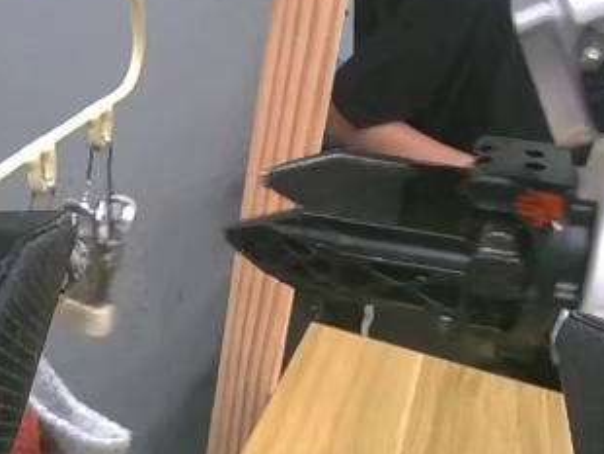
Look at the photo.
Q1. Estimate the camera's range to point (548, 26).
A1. approximately 169 millimetres

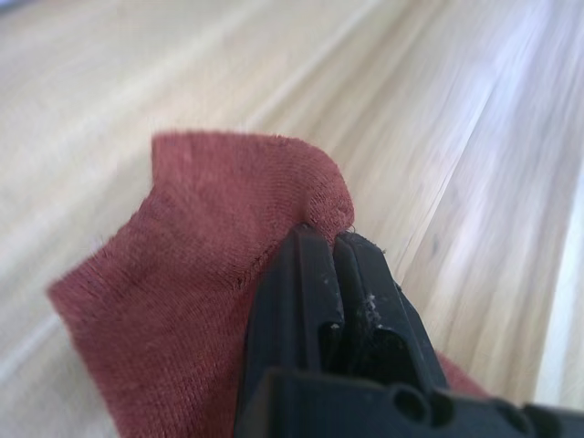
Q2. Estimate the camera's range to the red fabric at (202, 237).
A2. approximately 92 millimetres

